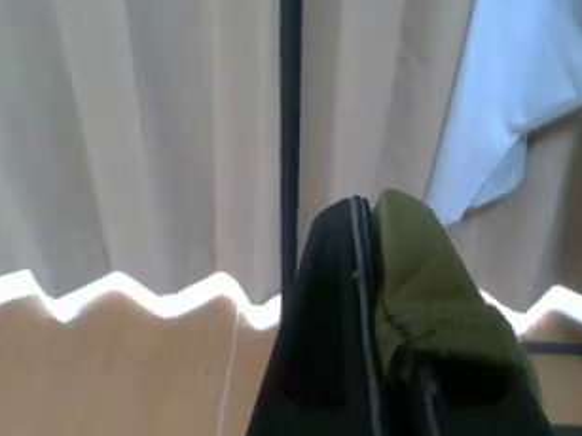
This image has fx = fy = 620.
Tell me if point (154, 249) is nearer to the camera than 0.6 m.
no
depth from camera for point (421, 177)
(Unit: m)
0.902
Please determine how far apart point (160, 296) and point (213, 364) are. (Unit: m)
0.173
For point (292, 90) and point (160, 296), whose distance to the camera is larger?
point (160, 296)
